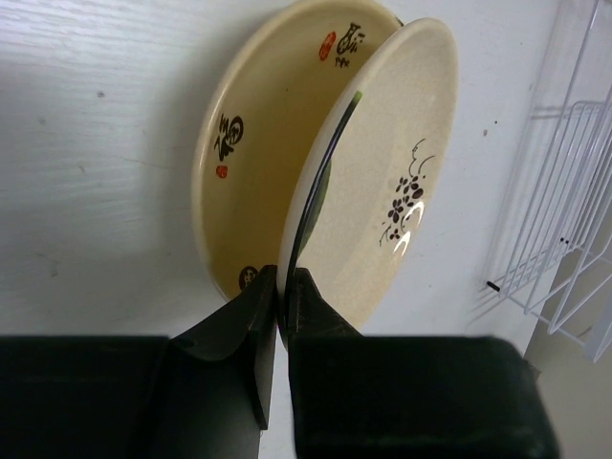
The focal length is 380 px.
aim check on the cream plate @ (356, 210), tolerance 0.02 meters Answer: No
How far to go forward till I'm level with the cream plate @ (356, 210) in m? Number only. Answer: 0.055
